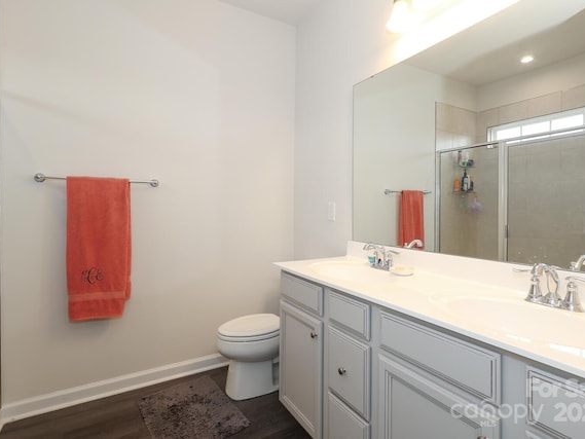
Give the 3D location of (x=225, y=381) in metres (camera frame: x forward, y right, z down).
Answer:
(2.11, -0.45, 1.11)

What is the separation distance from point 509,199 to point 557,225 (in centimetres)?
19

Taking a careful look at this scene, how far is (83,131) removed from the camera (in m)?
1.93

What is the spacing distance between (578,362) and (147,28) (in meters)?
2.64

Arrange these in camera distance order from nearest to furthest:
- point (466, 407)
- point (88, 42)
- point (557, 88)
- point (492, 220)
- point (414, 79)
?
point (466, 407), point (557, 88), point (492, 220), point (414, 79), point (88, 42)

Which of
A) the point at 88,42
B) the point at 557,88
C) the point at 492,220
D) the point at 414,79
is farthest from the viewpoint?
the point at 88,42

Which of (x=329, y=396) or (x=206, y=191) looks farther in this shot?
(x=206, y=191)

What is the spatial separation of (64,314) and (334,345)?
166 cm

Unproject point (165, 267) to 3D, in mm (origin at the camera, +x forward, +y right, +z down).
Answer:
(2153, -874, 333)

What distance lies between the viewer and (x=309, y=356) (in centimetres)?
147

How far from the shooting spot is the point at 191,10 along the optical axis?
220 centimetres

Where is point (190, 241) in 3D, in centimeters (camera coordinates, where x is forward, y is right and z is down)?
(223, -73, 15)

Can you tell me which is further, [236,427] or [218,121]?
[218,121]

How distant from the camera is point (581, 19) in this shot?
3.33ft

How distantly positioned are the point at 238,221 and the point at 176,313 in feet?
2.57

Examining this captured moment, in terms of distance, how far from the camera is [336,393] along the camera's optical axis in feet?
4.28

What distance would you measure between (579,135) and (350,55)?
1402 millimetres

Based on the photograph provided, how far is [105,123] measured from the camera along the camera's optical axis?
1982 mm

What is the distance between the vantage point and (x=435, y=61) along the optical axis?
1492 mm

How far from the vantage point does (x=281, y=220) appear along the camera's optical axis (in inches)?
102

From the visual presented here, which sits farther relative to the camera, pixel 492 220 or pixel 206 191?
pixel 206 191

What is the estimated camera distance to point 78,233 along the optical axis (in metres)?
1.85

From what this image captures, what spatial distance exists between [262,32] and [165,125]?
110 centimetres
